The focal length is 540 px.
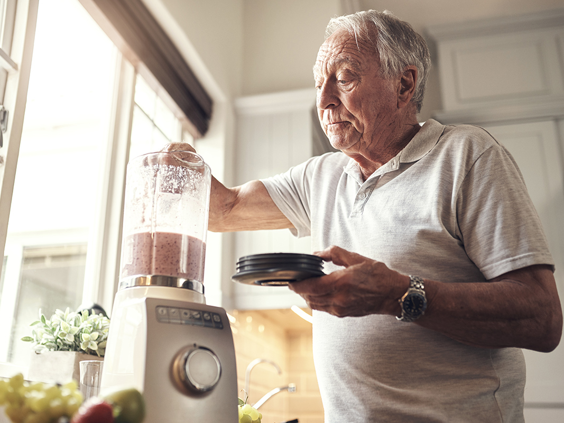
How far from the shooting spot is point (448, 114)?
304cm

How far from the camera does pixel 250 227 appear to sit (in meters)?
1.46

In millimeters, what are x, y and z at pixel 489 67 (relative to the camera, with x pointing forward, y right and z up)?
(3112, 1202, 830)

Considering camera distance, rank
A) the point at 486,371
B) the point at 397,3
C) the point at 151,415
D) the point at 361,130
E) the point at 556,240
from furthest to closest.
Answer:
the point at 397,3 → the point at 556,240 → the point at 361,130 → the point at 486,371 → the point at 151,415

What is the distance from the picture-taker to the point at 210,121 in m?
2.61

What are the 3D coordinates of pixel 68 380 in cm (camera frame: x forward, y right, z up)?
(108, -43, -34)

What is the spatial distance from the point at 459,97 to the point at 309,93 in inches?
40.2

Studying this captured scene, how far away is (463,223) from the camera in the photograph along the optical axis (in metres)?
1.04

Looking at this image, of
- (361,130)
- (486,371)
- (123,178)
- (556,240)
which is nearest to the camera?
(486,371)

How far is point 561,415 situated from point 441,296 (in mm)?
1984

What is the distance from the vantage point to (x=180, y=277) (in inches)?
34.7

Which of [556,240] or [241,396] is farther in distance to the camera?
[556,240]

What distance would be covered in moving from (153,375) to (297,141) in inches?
78.4

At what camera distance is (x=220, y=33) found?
2.61 meters

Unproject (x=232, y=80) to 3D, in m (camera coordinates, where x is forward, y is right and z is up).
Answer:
(2.74, -0.25, 0.66)

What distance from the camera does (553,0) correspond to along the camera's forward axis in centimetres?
320

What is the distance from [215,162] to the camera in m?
2.55

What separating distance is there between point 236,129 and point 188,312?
6.68ft

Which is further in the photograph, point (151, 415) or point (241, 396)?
point (241, 396)

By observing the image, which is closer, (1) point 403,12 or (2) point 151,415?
(2) point 151,415

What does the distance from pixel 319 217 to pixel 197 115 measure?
1.33 meters

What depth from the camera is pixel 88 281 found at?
1771 millimetres

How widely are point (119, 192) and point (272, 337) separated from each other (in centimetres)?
152
